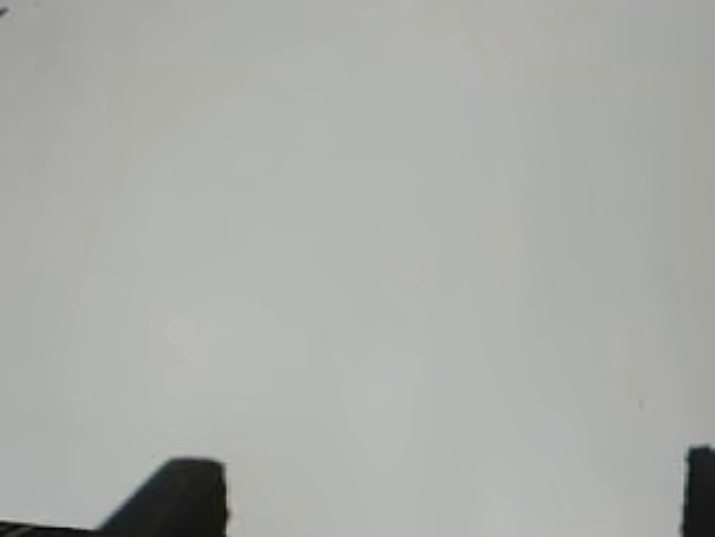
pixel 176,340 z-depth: 38.6 cm.
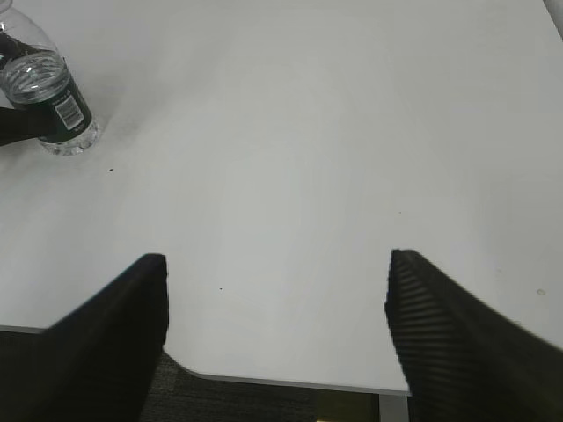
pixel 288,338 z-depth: 34.1 cm.
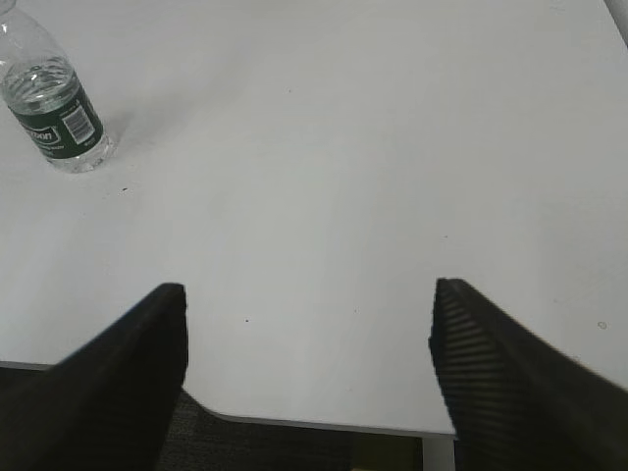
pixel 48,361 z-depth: 35.2 cm.
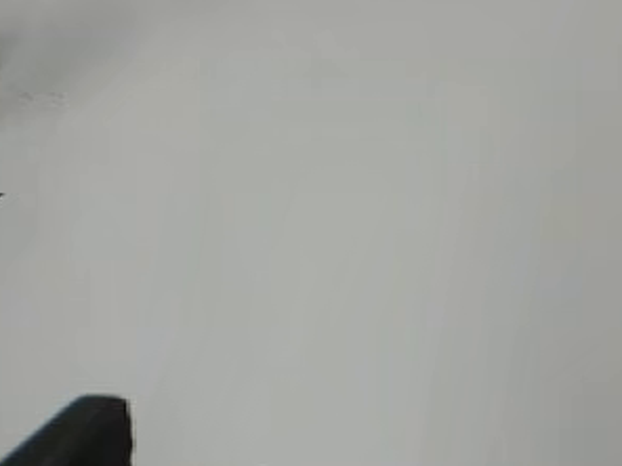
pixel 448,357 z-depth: 39.0 cm.
